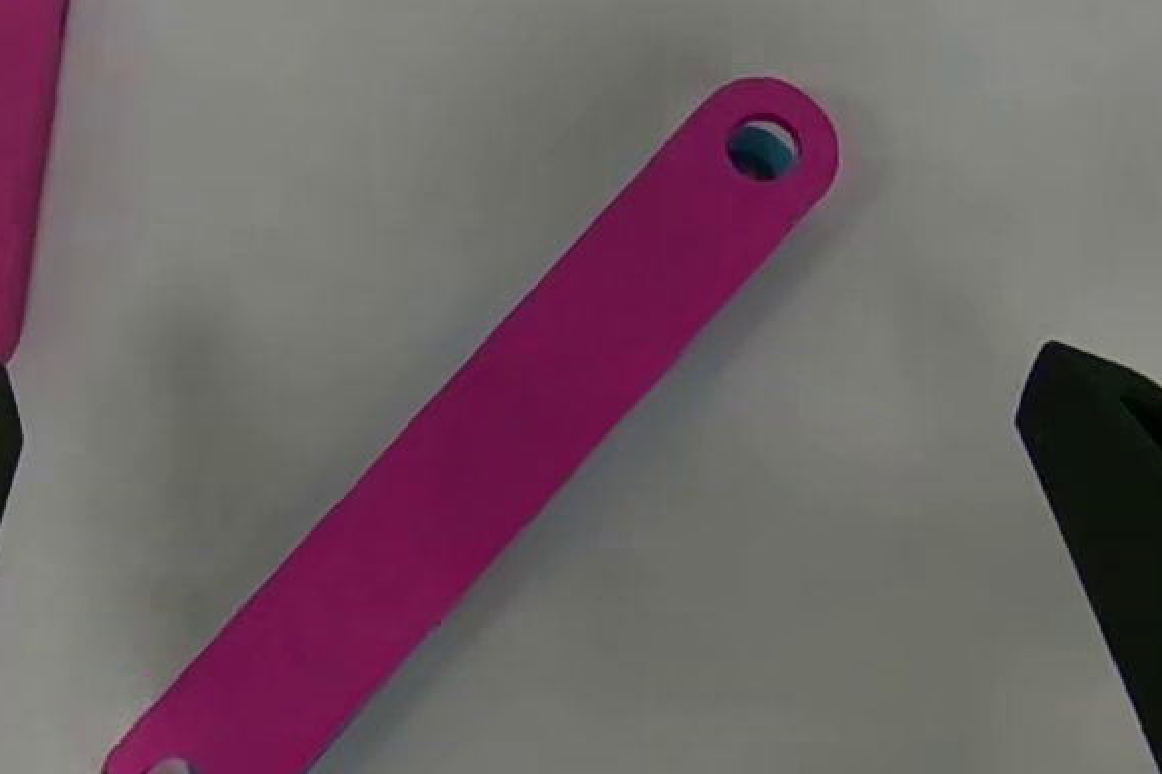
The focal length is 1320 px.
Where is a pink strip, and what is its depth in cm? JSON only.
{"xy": [376, 572], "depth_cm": 16.6}
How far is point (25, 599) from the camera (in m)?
0.18
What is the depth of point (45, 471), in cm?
18.5
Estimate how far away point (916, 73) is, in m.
0.18
